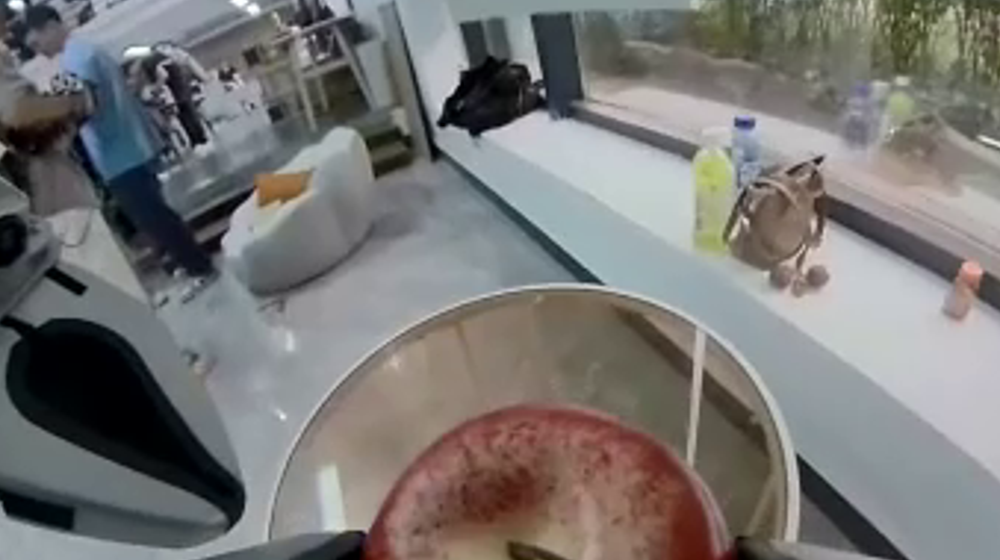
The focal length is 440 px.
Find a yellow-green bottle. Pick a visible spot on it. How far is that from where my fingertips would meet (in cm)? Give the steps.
Where the fingertips would meet: at (511, 527), depth ~ 10.7 cm
Yellow-green bottle: at (709, 166), depth ~ 71.7 cm
Forward = object depth - fingertip depth = 71.7 - 10.7 = 61.0 cm
Right of the fingertips ~ 29.8 cm
Down from the fingertips ~ -31.4 cm
Straight-line distance = sqrt(forward**2 + right**2 + down**2) = sqrt(61.0**2 + 29.8**2 + (-31.4)**2) = 74.8 cm
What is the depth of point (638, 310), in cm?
65.3
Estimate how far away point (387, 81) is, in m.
3.237
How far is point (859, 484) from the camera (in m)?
0.634
